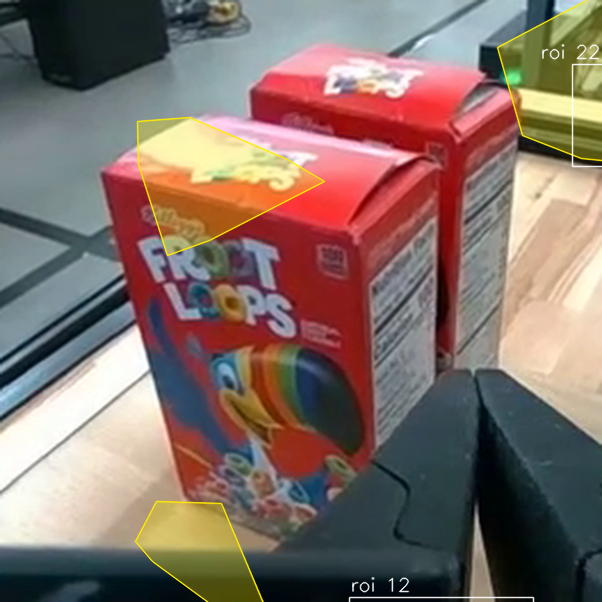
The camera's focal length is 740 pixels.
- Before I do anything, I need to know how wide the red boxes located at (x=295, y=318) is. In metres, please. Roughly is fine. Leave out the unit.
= 0.08
